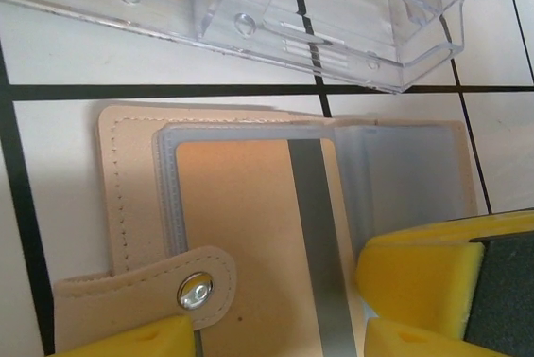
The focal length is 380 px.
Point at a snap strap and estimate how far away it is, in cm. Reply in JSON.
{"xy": [196, 291], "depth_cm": 9.5}
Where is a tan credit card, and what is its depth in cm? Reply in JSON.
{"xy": [248, 243], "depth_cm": 10.9}
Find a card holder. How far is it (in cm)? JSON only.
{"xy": [130, 177], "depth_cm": 9.6}
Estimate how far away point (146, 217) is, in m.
0.096
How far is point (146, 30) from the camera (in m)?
0.105
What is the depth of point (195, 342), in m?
0.096
